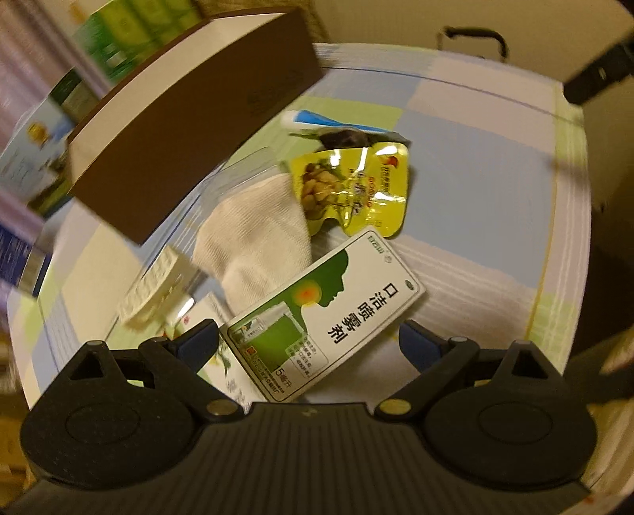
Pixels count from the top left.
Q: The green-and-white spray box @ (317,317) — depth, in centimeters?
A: The depth is 15.8 centimeters.
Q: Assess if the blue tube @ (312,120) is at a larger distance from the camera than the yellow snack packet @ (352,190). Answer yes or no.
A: yes
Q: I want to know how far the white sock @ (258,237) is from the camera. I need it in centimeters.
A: Its depth is about 19.2 centimeters.
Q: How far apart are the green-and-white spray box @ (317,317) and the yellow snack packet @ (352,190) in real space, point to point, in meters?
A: Best guess: 0.115 meters.
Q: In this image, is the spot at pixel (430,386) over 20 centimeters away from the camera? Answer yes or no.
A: no
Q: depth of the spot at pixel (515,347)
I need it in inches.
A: 3.0 inches or so.
